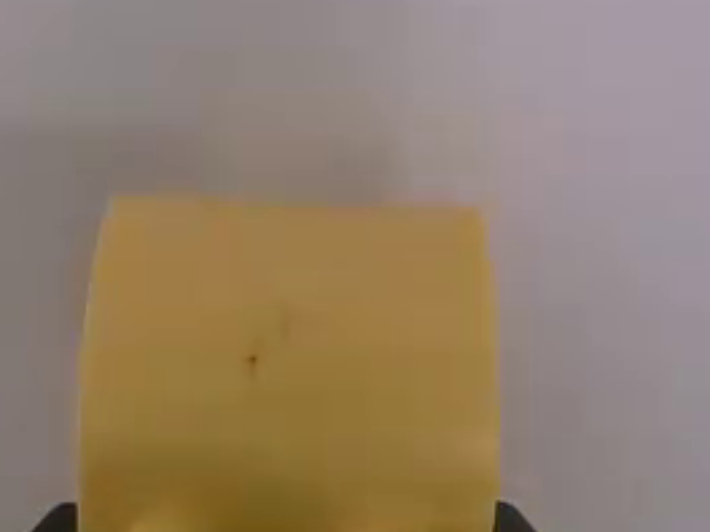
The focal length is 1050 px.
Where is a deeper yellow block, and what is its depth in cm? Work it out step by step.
Pixel: (286, 361)
Endpoints: (79, 505), (493, 513)
Span in pixels = √((493 − 79)² + (513 − 505)²) = 414 px
Real span ≈ 3.2 cm
Depth = focal length × real span ÷ span in pixels = 1050 × 3.2 ÷ 414 = 8.1 cm
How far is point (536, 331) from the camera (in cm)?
11.9
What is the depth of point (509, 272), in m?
0.118
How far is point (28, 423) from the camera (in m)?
0.121
